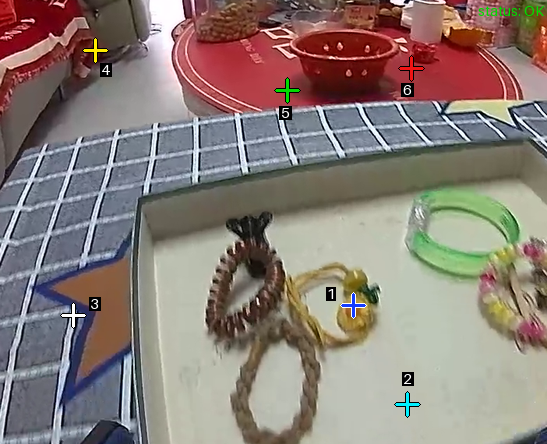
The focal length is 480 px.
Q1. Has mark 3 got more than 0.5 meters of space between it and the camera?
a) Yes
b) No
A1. b

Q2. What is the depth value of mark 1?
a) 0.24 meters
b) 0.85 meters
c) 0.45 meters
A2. a

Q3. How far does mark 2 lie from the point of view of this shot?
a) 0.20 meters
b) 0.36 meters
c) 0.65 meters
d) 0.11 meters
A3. a

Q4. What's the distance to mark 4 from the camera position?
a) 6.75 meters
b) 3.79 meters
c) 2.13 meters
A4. c

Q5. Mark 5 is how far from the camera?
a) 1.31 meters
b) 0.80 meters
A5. b

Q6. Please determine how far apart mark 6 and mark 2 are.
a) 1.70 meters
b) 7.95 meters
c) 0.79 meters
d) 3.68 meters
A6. c

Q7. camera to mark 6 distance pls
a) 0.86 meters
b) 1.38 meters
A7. a

